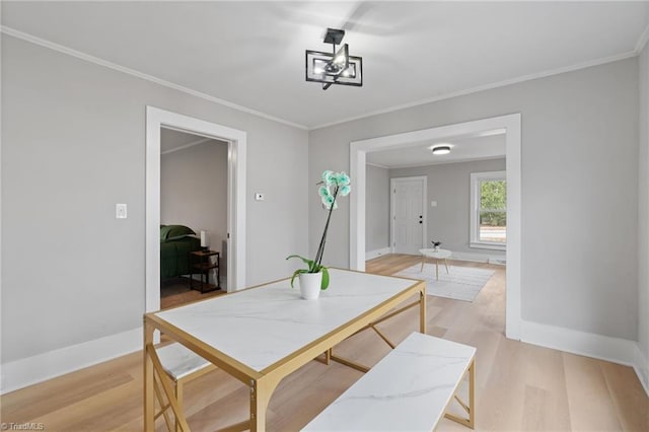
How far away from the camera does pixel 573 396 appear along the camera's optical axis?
72.8 inches

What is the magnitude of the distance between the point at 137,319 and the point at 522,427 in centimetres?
290

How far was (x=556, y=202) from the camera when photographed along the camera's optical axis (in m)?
2.49

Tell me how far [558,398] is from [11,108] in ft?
13.3

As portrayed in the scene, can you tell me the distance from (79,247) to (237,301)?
5.37 ft

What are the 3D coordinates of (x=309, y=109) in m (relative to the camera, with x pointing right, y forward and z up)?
(-0.18, 3.42, 1.28)

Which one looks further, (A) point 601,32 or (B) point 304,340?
(A) point 601,32

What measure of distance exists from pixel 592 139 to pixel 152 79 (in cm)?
381

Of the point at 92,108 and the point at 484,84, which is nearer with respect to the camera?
the point at 92,108

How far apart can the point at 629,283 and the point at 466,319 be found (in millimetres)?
1363

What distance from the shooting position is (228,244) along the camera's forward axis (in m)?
3.34

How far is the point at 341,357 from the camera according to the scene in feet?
7.64

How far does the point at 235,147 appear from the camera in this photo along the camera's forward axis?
330 centimetres

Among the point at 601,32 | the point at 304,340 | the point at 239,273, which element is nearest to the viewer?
the point at 304,340

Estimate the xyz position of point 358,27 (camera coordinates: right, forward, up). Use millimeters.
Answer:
(226, 1904, 1252)

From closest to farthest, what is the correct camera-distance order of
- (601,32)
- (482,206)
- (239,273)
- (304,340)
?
(304,340) → (601,32) → (239,273) → (482,206)

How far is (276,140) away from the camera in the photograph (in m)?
3.77

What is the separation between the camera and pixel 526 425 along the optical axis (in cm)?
160

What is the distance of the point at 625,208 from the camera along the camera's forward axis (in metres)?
2.24

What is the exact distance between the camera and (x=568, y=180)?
8.02 feet

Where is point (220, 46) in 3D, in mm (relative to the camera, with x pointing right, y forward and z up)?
(-772, 2125, 1261)

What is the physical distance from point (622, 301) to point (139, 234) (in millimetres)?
4001
